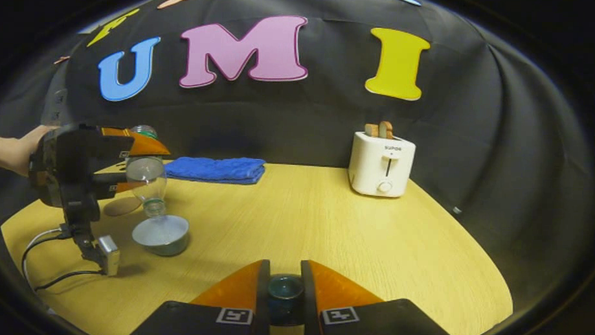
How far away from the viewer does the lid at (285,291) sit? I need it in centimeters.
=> 10cm
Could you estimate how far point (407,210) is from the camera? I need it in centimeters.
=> 40cm
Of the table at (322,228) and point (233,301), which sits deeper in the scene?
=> the table at (322,228)
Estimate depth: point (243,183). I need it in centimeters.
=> 51cm
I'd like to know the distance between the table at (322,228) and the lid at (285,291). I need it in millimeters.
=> 241mm
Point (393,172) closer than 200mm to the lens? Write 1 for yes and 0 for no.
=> 0
